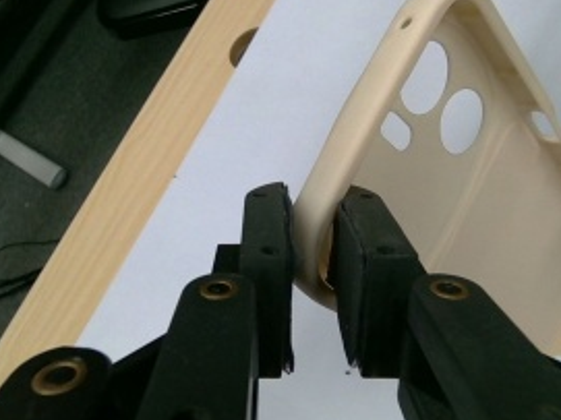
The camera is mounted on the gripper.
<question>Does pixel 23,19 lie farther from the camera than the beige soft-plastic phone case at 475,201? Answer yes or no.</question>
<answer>yes</answer>
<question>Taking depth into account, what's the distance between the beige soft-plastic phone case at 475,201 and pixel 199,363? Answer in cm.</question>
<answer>13.9 cm</answer>
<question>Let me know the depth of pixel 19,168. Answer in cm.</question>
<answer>140.6 cm</answer>
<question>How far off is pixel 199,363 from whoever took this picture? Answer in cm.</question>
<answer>5.9 cm</answer>
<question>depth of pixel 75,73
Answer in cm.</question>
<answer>148.7 cm</answer>
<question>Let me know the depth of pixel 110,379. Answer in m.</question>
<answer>0.061 m</answer>
